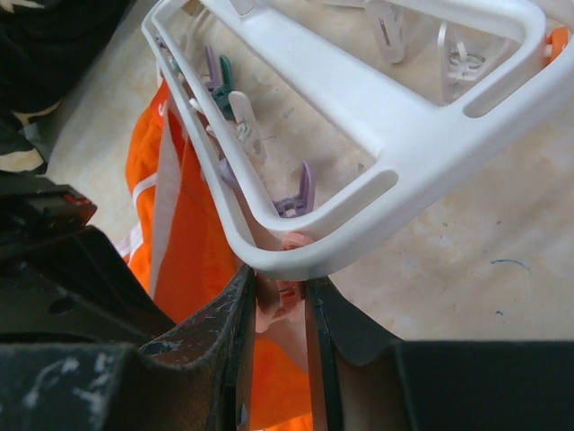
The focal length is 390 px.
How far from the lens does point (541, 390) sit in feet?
0.103

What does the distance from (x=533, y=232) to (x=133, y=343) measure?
20.7cm

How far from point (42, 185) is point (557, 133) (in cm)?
25.7

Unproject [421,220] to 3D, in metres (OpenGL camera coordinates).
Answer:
(0.083, -0.003, -0.237)

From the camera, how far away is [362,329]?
0.274 feet

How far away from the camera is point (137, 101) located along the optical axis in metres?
0.413

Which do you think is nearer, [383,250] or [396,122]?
[396,122]

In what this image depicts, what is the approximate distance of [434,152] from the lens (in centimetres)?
12.1

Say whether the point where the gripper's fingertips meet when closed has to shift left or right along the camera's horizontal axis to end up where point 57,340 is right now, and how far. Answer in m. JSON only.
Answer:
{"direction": "left", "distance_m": 0.086}

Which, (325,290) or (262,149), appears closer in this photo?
(325,290)

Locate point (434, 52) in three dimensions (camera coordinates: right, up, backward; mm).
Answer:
(97, 107, -252)

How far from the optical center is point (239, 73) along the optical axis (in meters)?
0.342

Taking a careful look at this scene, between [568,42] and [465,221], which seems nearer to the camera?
[568,42]

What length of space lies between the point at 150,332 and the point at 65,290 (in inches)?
1.95

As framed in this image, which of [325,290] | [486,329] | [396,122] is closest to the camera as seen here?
[325,290]

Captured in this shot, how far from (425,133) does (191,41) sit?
322mm

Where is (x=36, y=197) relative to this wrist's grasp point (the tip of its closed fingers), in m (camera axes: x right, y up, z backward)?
(-0.099, 0.028, -0.007)

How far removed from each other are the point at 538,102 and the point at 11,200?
18.4 cm

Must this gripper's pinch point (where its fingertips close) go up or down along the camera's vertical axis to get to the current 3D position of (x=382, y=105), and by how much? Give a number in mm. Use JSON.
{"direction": "up", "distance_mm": 65}

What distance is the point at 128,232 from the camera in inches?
14.98

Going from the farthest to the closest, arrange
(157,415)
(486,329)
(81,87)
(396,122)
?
(81,87)
(486,329)
(396,122)
(157,415)

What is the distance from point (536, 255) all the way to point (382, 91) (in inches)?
4.94

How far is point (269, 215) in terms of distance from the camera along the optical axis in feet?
0.447

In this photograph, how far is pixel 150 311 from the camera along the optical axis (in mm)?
194

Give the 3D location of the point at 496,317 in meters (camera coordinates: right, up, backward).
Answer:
(0.114, -0.055, -0.206)

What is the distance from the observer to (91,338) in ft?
0.494

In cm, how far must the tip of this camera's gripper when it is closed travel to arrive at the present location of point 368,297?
11.5
